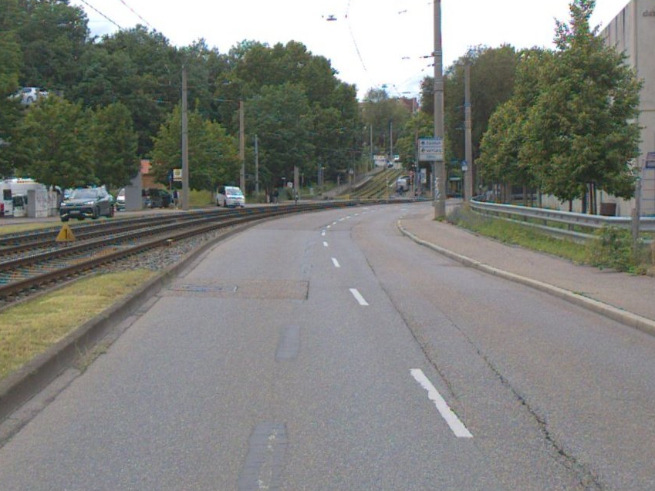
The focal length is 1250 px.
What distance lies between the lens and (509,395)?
9781 millimetres

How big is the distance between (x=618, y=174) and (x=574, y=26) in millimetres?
4480

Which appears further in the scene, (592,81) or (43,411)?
(592,81)

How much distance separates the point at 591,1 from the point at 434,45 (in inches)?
949

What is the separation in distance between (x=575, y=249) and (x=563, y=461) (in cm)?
2159

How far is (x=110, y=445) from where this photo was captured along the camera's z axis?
7.66m

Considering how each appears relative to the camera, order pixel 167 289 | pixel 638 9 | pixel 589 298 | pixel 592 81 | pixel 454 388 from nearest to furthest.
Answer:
1. pixel 454 388
2. pixel 589 298
3. pixel 167 289
4. pixel 592 81
5. pixel 638 9

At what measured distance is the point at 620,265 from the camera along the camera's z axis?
23.2m

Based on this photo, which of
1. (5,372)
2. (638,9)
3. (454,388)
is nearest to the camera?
(5,372)

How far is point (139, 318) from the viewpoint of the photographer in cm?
1502

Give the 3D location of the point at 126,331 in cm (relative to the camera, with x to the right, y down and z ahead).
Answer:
(-219, 89, 1355)

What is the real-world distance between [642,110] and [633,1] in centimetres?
635

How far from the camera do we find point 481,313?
1611 centimetres

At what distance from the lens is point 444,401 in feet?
30.7

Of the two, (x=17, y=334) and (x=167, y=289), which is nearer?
(x=17, y=334)

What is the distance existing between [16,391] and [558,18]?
101 feet

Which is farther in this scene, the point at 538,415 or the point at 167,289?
the point at 167,289

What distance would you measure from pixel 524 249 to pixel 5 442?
24.2 meters

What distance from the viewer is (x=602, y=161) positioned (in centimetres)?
3598

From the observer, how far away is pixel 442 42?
200 ft

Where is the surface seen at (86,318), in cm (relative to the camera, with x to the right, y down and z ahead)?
(-253, 74, 1307)

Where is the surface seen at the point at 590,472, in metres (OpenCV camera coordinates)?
(1.51, 1.24, 7.24)

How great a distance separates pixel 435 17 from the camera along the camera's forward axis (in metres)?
60.7
